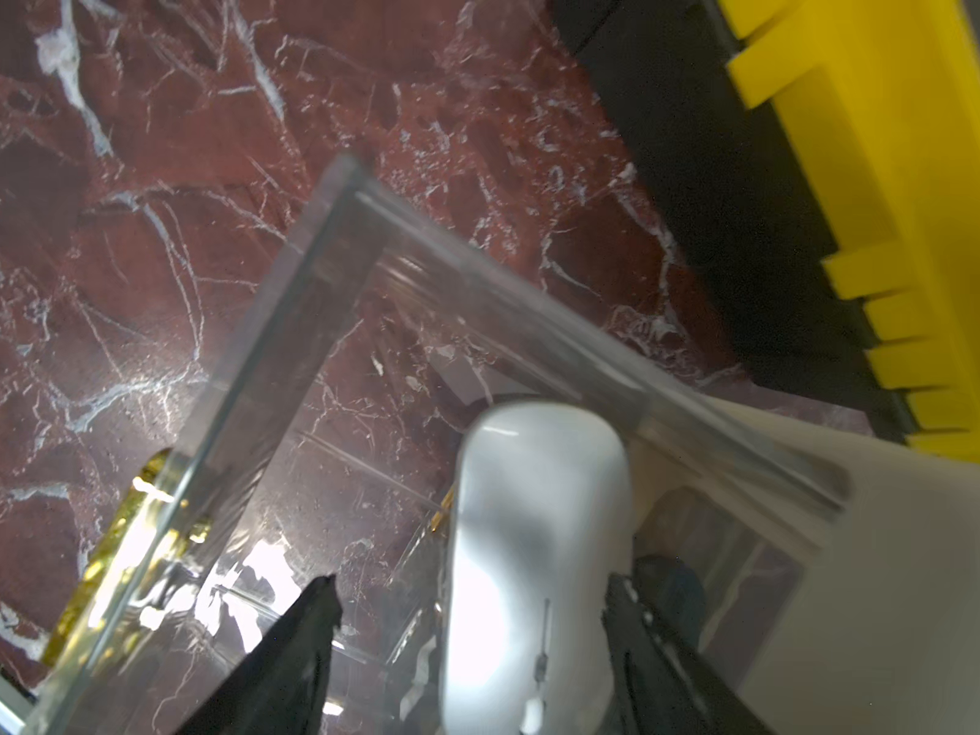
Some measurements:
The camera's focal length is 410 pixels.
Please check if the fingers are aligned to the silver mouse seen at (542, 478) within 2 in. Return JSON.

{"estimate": true}

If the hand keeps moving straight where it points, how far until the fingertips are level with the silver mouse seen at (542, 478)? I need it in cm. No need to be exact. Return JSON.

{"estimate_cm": 4}

